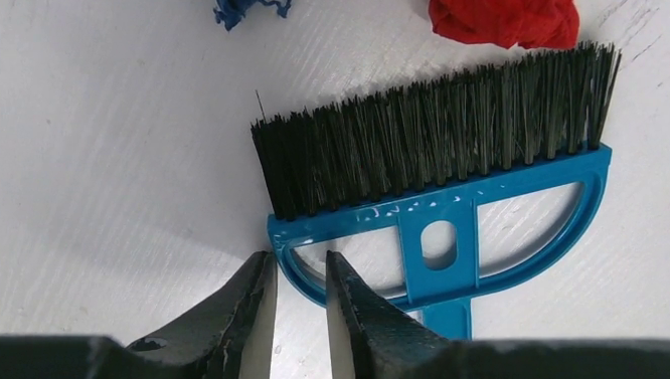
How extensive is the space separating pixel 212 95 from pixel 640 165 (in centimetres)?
14.2

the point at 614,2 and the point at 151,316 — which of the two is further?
the point at 151,316

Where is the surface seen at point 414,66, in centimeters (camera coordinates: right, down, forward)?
(2.3, -3.4, 12.5)

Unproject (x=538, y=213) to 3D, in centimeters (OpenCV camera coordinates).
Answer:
(7.2, 0.9, 15.6)

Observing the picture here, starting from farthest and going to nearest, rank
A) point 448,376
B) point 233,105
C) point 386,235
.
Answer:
point 386,235
point 233,105
point 448,376

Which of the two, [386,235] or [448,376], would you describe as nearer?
[448,376]

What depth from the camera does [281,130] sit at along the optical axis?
0.416ft

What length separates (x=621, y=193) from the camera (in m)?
0.157

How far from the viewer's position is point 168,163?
5.04 inches

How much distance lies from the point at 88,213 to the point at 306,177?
0.070m

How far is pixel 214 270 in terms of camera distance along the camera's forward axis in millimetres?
150

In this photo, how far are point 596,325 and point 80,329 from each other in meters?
0.213

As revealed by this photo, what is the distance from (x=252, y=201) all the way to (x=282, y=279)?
0.035m

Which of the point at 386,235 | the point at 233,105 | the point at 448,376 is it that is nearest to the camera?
the point at 448,376

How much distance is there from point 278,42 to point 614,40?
0.095 metres

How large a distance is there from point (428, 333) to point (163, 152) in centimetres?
8.9

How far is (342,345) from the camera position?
0.316 ft

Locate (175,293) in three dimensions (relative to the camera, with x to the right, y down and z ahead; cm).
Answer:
(-5.7, 3.7, 15.3)

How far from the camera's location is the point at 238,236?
0.145 metres

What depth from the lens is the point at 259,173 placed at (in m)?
0.134

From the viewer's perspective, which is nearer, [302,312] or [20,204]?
[20,204]

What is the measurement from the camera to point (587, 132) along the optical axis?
13.9 centimetres

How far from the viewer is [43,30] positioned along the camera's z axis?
4.17 inches
